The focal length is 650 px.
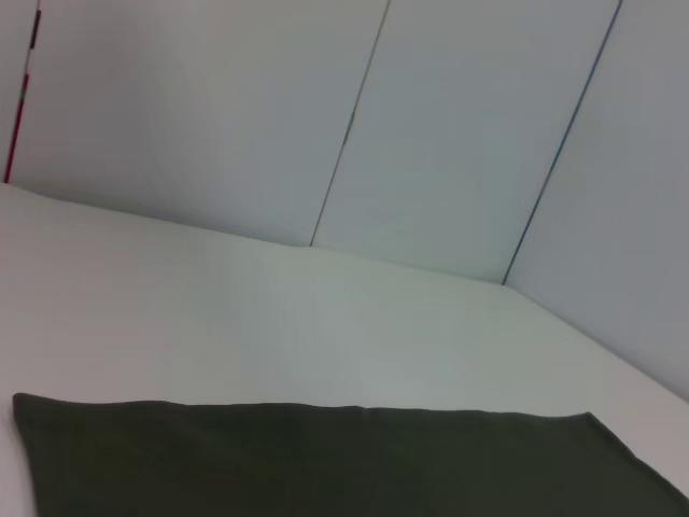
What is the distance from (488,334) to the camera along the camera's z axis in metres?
0.835

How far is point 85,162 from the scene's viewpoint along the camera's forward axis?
2.576ft

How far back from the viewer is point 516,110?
102.5 cm

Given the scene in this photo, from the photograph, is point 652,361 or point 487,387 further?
point 652,361

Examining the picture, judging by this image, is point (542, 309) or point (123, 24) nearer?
point (123, 24)

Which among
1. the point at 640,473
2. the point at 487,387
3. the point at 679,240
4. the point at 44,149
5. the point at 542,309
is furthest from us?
the point at 542,309

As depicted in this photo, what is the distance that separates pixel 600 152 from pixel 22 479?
0.946m

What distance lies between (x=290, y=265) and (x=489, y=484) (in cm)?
42.3

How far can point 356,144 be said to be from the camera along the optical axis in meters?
0.923

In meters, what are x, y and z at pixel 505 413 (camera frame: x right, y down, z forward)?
(0.155, 0.139, 0.610)

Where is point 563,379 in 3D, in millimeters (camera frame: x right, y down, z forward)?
(261, 135, 764)

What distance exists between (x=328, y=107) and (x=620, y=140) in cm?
45.9

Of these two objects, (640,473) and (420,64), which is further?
(420,64)

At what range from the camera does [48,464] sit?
1.139 feet

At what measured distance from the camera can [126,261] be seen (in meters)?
0.664

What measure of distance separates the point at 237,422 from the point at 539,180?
0.811 m

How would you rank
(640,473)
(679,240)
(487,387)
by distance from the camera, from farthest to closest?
(679,240)
(487,387)
(640,473)

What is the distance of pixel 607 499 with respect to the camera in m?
0.517

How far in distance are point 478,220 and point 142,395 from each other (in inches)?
29.47

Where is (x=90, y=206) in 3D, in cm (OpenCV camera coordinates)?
(-29.7, -6.9, 79.5)

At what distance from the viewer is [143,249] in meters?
0.715

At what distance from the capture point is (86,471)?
352 mm

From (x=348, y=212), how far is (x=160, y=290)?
0.394 meters
